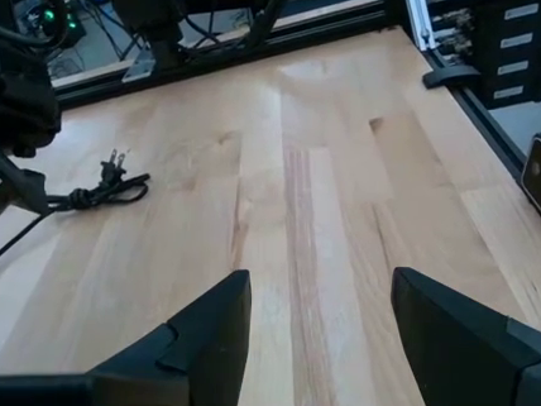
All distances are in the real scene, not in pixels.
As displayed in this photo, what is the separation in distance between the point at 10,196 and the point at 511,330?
0.279 m

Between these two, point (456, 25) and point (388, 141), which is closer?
point (388, 141)

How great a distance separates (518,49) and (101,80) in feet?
2.250

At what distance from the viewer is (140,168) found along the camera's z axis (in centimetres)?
48.8

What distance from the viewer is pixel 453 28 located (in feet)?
2.063

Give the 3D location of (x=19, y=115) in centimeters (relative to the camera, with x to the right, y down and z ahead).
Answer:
(-15.9, -5.5, 26.2)

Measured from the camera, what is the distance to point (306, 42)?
2.088 ft

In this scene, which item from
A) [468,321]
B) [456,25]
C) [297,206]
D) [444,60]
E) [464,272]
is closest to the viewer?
[468,321]

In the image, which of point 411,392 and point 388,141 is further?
point 388,141

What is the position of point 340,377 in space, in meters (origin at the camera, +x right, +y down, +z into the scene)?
(0.041, 0.102, 0.236)

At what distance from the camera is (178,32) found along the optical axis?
2.151ft

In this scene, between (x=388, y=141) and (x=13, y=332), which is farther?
(x=388, y=141)

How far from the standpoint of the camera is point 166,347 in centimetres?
6.5

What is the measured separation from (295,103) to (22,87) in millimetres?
316

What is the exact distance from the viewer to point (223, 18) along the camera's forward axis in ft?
2.520

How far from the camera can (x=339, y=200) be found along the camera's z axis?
1.158 feet

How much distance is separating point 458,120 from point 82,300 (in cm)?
38.2

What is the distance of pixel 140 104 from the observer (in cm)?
64.4

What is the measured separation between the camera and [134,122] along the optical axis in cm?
60.0

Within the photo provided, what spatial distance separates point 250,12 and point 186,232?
0.622 meters

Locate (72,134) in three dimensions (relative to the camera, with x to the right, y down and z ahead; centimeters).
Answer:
(-29.8, -10.3, 62.2)

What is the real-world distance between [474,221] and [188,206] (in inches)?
10.02

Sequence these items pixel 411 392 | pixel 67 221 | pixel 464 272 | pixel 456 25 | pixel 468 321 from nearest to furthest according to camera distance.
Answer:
pixel 468 321 < pixel 411 392 < pixel 464 272 < pixel 67 221 < pixel 456 25
